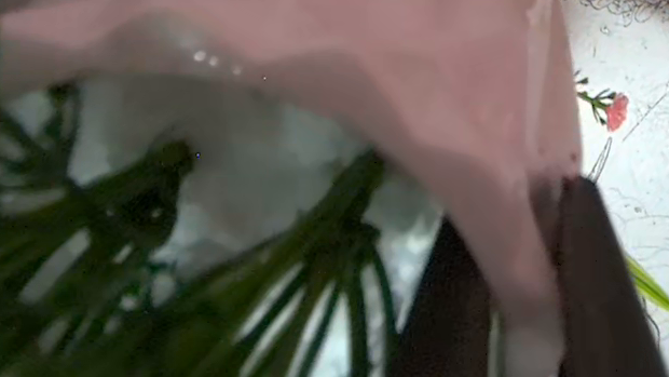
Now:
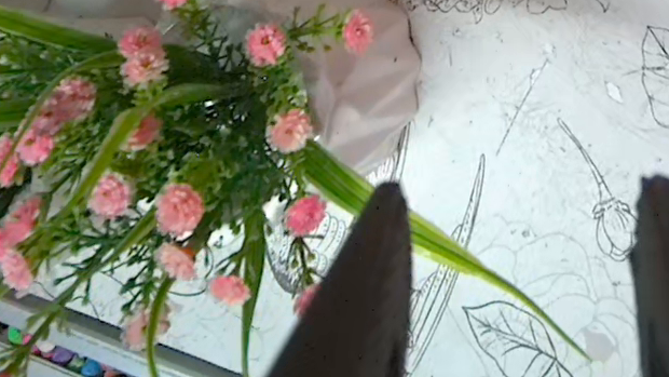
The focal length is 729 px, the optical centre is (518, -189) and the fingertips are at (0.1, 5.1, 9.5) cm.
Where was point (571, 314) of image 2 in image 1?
[666, 281]
